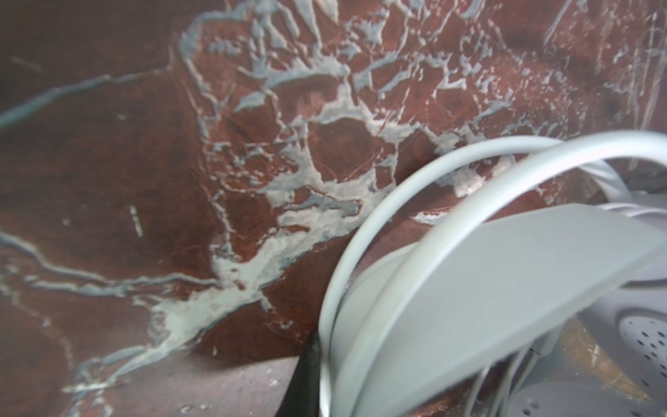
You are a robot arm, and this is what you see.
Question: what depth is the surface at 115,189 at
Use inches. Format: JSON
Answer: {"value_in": 2.5}

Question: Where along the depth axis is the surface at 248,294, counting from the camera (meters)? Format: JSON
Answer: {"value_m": 0.083}

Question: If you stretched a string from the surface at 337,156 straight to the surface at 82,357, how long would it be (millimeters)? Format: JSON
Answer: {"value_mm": 98}

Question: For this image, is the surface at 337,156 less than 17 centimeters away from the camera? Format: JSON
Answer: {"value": true}

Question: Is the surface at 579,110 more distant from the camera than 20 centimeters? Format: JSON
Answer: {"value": false}

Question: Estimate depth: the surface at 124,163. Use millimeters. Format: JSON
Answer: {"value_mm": 63}

